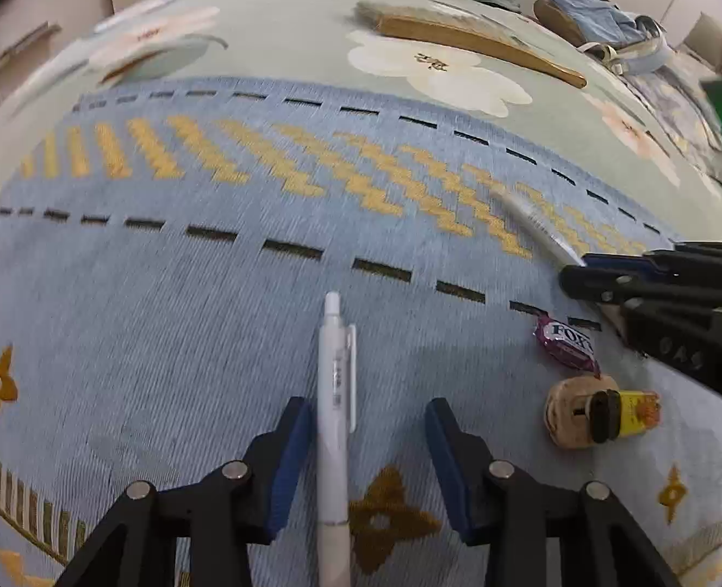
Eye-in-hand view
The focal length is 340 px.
Find the distance between pixel [175, 346] and the camera. Answer in a sentence.
Answer: The depth of pixel [175, 346] is 11.5 cm.
Would the blue rug at [159, 326] be more than 9 cm from the camera in this shot?
Answer: yes
Range to pixel [408, 175]? Answer in a sentence.
Answer: The z-distance from the camera to pixel [408, 175] is 17.3 cm.
At which pixel can you see a white pen, and how far away, in cm?
Answer: [336, 436], 10.3 cm
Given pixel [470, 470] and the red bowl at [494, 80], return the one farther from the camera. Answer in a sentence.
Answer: I can't see the red bowl here.
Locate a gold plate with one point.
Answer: I don't see a gold plate.
